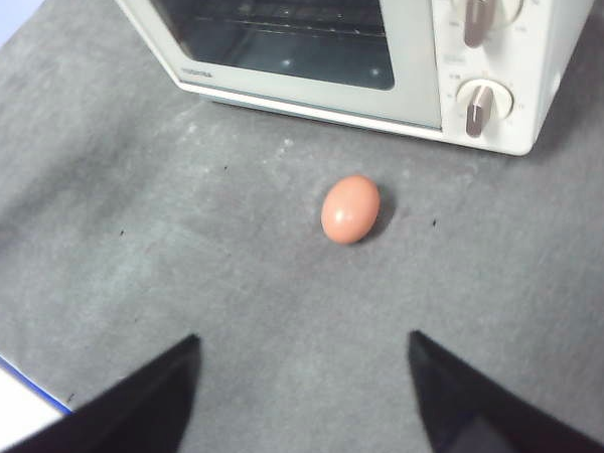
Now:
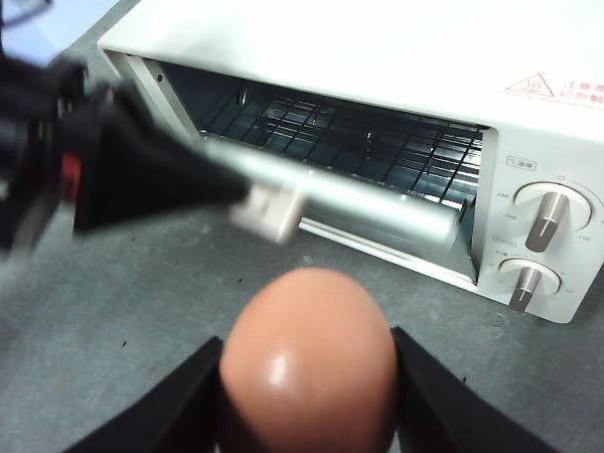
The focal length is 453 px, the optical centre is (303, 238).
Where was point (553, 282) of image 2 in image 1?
[504, 98]
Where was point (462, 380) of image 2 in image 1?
[432, 223]
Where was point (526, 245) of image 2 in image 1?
[467, 43]
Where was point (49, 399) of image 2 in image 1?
[57, 285]
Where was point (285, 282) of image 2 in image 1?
moved
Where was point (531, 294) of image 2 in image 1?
[484, 113]
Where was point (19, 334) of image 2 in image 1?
[27, 237]
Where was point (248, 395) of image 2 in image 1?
moved
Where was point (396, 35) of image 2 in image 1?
out of view
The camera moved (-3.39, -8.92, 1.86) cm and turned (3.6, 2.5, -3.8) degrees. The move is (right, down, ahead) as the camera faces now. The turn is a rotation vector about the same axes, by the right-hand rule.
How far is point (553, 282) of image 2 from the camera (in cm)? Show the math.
In image 1: (504, 98)
Lens distortion: small
Corrected for the turn = (504, 98) rotated by (-3.6, -2.5, 3.8) degrees = (485, 143)
Shift in y = 143 − 282 = -139 px
Pixels from centre = 143 − 238 = -95 px
Depth = (focal length × move down − pixels from centre × move ahead) / shift = (453 × (-8.92) − (-95) × 1.86) / (-139) = (-4040.76 − (-176.7)) / (-139) = -3864.06 / (-139) = 27.8 cm
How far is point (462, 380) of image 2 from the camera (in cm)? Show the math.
In image 1: (432, 223)
Lens distortion: small
Corrected for the turn = (432, 223) rotated by (-3.6, -2.5, 3.8) degrees = (411, 259)
Shift in y = 259 − 380 = -121 px
Pixels from centre = 259 − 238 = 21 px
Depth = (focal length × move down − pixels from centre × move ahead) / shift = (453 × (-8.92) − 21 × 1.86) / (-121) = (-4040.76 − 39.06) / (-121) = -4079.82 / (-121) = 33.7 cm
